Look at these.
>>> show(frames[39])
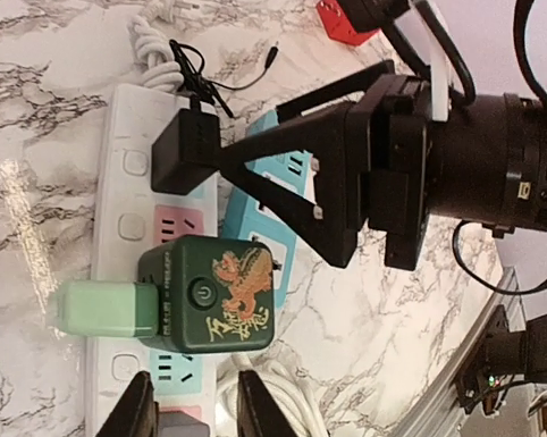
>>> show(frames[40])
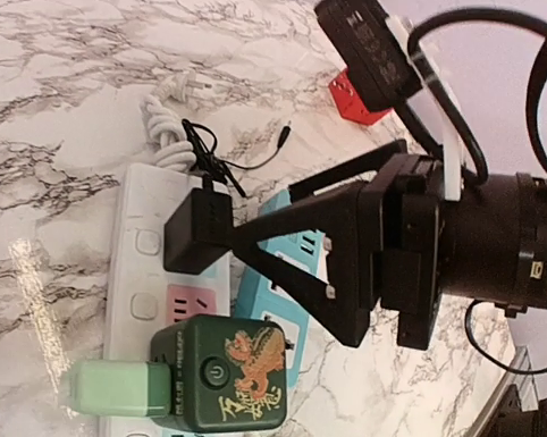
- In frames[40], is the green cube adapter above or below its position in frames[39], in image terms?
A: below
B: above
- A
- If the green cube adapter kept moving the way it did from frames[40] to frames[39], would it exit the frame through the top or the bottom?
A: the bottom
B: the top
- B
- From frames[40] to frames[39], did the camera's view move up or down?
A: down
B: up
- A
